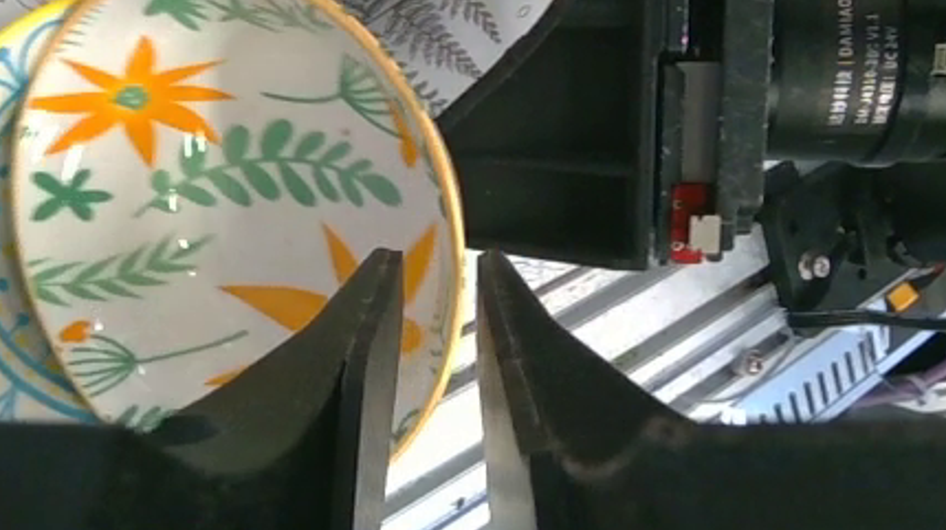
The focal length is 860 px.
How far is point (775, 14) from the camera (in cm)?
19.3
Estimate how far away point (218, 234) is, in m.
0.212
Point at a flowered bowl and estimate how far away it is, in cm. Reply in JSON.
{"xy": [223, 144], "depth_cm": 20.9}
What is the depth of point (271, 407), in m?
0.082
